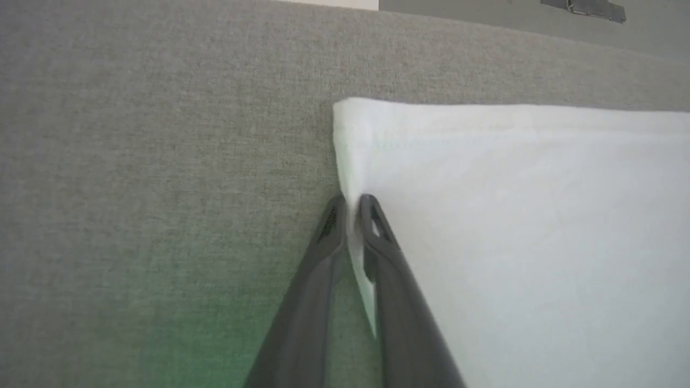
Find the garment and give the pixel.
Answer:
[511, 215]

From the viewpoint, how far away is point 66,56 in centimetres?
9.1

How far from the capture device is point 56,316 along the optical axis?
0.243ft

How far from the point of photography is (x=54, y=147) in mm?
83

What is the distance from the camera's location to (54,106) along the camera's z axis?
0.09 meters

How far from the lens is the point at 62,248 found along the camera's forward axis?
0.253ft

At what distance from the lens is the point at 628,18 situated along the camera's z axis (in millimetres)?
548
